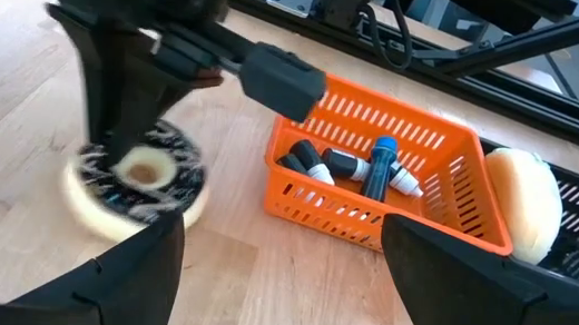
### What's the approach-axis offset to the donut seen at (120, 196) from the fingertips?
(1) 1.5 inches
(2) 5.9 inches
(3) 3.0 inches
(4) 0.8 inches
3

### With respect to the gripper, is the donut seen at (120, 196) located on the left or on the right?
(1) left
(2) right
1

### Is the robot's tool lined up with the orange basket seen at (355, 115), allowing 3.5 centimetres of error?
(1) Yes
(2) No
2

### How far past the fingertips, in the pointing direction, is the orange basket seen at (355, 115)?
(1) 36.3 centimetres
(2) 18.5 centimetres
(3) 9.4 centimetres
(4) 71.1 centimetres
2

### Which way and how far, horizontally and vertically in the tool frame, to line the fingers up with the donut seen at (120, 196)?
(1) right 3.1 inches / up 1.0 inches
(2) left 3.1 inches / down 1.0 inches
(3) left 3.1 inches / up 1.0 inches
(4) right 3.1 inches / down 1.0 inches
2

